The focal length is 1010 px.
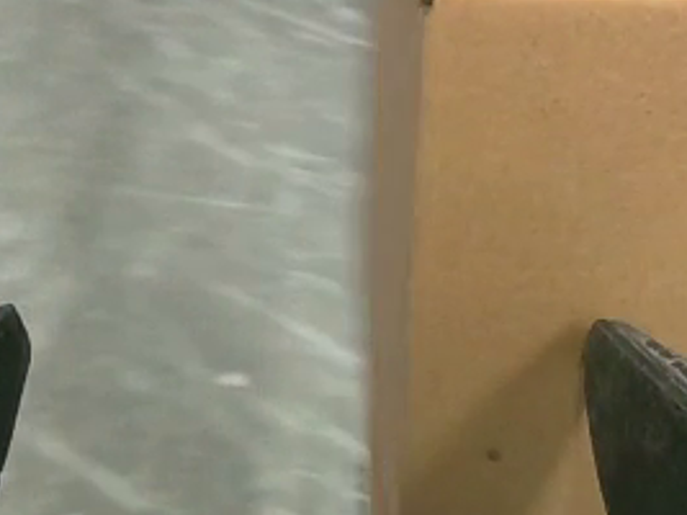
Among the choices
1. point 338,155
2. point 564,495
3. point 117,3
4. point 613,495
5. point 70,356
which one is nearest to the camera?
point 613,495

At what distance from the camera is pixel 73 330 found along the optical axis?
512 mm

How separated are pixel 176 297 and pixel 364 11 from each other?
0.292m

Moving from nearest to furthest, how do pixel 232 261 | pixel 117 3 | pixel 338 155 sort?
1. pixel 232 261
2. pixel 338 155
3. pixel 117 3

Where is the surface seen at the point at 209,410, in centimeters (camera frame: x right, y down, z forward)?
(-6.6, 7.5, 50.2)

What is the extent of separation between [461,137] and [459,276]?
23 millimetres

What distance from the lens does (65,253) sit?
540mm

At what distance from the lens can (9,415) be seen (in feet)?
0.485

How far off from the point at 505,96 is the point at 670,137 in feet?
0.082

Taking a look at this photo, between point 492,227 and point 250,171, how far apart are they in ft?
1.525

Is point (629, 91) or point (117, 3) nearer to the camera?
point (629, 91)

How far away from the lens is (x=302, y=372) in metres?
0.527

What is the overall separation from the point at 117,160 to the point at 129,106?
46mm

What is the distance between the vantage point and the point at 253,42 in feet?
2.226

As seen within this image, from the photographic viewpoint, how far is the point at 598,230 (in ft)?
0.493

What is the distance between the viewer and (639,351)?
0.422 ft

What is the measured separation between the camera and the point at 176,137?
609mm

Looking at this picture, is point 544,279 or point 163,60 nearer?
point 544,279

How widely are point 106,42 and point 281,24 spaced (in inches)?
4.83

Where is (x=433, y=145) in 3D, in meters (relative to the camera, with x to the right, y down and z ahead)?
(0.013, -0.016, 0.143)

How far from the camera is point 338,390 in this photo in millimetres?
525

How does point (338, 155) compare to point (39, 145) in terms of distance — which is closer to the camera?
point (39, 145)

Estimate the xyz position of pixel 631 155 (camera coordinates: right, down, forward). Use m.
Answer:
(0.041, -0.015, 0.145)
